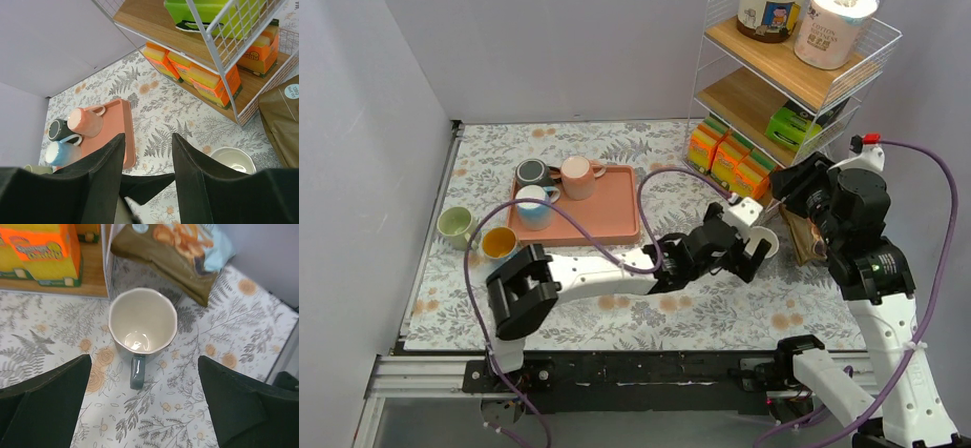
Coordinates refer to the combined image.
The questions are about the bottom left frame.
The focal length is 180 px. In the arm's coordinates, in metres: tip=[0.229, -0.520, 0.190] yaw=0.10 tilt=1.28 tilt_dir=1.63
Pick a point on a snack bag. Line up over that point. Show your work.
Snack bag: at (172, 252)
Spot straight below the gripper: (136, 374)
Offset right in the image ~ 0.047 m
Offset up in the image ~ 0.181 m
Image right, in the arm's axes = (cos(yaw), sin(yaw)) = (cos(0.10), sin(0.10)) = (0.995, 0.100)
Image up, in the arm's axes = (-sin(yaw), cos(yaw)) = (-0.100, 0.995)
Move = offset right * image right + offset up * image up = 0.047 * (0.995, 0.100) + 0.181 * (-0.100, 0.995) = (0.029, 0.185) m
New position = tip + move = (0.229, -0.520) + (0.029, 0.185) = (0.258, -0.335) m
Distance to move = sqrt(0.029**2 + 0.185**2) = 0.187 m
Lined up to begin with (within 0.02 m)? 0.187 >= 0.02, so no
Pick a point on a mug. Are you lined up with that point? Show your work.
Mug: at (142, 319)
Spot straight below the gripper: (136, 374)
Offset right in the image ~ 0.010 m
Offset up in the image ~ 0.085 m
Image right, in the arm's axes = (cos(yaw), sin(yaw)) = (cos(0.10), sin(0.10)) = (0.995, 0.100)
Image up, in the arm's axes = (-sin(yaw), cos(yaw)) = (-0.100, 0.995)
Move = offset right * image right + offset up * image up = 0.010 * (0.995, 0.100) + 0.085 * (-0.100, 0.995) = (0.001, 0.086) m
New position = tip + move = (0.229, -0.520) + (0.001, 0.086) = (0.230, -0.434) m
Distance to move = sqrt(0.001**2 + 0.086**2) = 0.086 m
Lined up (within 0.02 m)? 0.086 >= 0.02, so no
